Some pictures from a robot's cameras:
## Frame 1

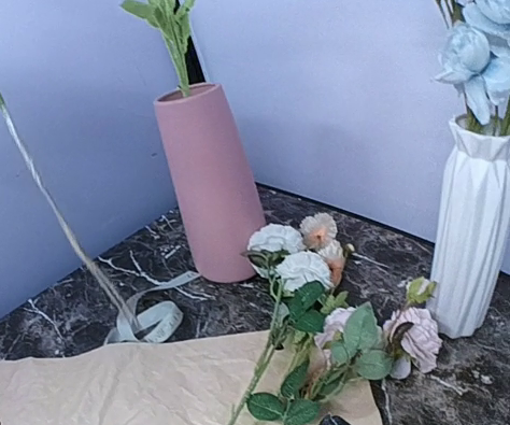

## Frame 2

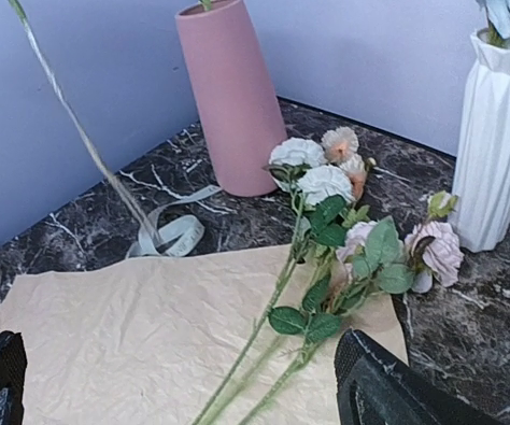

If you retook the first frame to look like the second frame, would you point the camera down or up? Down.
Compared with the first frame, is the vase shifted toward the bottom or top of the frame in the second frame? Top.
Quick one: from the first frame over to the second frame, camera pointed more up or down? Down.
